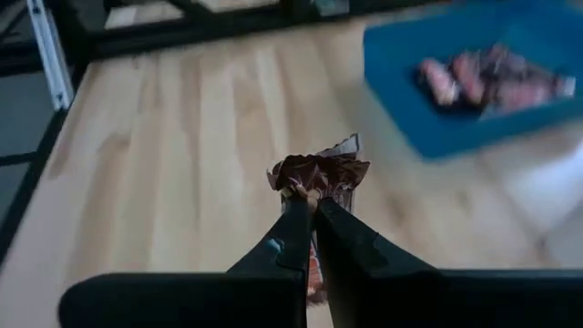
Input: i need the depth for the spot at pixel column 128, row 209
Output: about 306 millimetres
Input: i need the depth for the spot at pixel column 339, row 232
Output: about 78 millimetres
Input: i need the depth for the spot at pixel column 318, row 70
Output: about 428 millimetres
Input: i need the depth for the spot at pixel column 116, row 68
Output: about 471 millimetres
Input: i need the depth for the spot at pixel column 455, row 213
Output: about 279 millimetres
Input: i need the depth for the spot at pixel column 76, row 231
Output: about 294 millimetres
